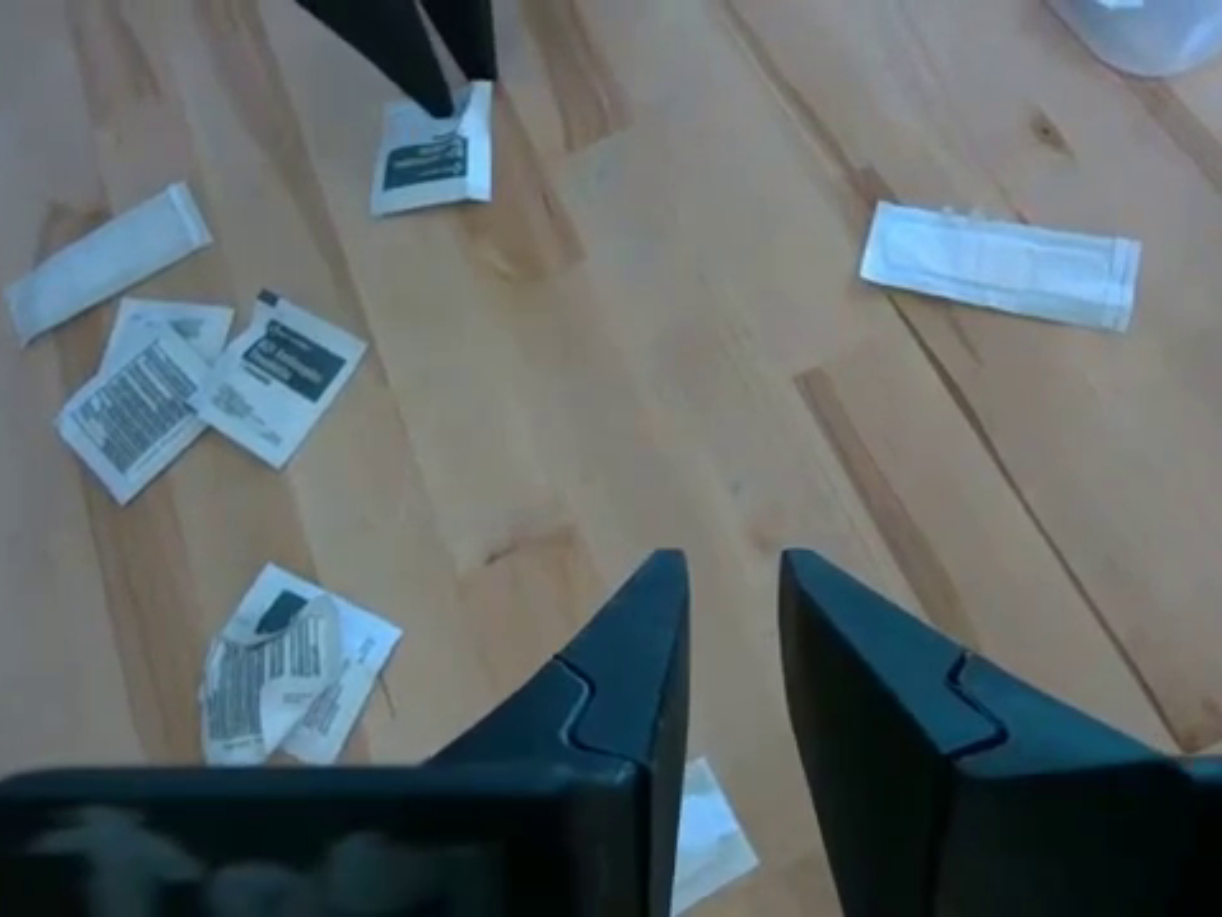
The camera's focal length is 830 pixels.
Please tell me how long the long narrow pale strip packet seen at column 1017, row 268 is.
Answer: Probably 3.5 inches.
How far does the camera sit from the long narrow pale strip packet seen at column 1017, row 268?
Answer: The camera is 11.3 inches from the long narrow pale strip packet seen at column 1017, row 268.
